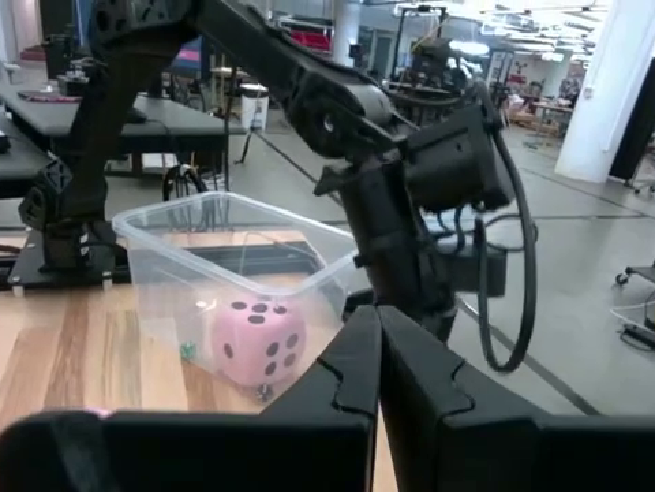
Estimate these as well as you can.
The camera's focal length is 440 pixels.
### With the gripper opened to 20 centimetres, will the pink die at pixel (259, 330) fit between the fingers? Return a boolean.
True

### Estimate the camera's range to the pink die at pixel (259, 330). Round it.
Its depth is about 18 inches.

